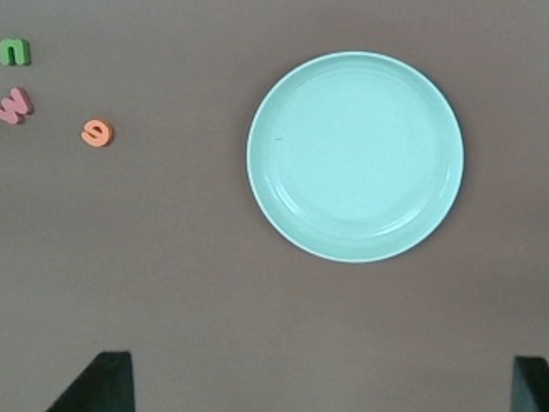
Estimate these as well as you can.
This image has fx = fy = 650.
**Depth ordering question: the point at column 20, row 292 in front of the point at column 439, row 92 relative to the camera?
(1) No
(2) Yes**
1

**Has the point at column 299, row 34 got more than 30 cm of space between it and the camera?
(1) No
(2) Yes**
2

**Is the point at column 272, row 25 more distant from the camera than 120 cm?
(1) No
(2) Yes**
1

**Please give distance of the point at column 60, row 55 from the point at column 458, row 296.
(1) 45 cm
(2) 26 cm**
1

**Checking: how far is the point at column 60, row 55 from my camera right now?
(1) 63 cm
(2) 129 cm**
1

